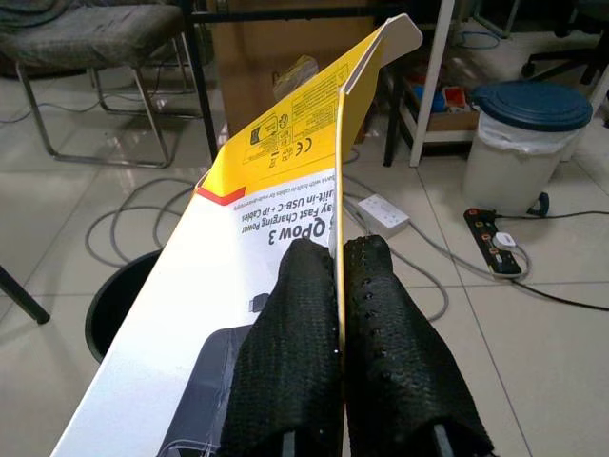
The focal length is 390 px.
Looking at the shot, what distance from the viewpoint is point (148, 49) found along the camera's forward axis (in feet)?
3.775

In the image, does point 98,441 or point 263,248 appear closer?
point 98,441

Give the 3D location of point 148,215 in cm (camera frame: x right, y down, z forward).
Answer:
(-47.3, -2.3, 116.0)

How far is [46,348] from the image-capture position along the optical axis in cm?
86.6

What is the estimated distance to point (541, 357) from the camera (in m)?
0.821

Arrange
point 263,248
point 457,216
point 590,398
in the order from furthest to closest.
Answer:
1. point 457,216
2. point 590,398
3. point 263,248

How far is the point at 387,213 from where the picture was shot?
1089 mm

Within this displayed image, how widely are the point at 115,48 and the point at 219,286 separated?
1.186m

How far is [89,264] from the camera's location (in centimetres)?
103.0

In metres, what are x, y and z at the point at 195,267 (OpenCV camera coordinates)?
(-0.041, 0.016, 0.142)

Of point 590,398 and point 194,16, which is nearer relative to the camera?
point 590,398

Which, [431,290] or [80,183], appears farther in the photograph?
[80,183]

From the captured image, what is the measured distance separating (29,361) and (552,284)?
122.8 centimetres

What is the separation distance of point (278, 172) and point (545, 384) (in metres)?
0.880

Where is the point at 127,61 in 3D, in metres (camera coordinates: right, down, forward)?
(-0.512, -0.462, 1.100)

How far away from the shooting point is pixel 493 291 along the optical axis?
0.939m

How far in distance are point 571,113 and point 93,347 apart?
1109 mm

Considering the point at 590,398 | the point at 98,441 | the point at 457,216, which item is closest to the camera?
the point at 98,441

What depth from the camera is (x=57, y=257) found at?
3.443 feet

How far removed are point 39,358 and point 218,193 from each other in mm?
929

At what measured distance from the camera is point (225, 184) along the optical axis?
173 millimetres

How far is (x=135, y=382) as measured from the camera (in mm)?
112

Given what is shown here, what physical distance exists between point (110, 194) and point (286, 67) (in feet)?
2.291
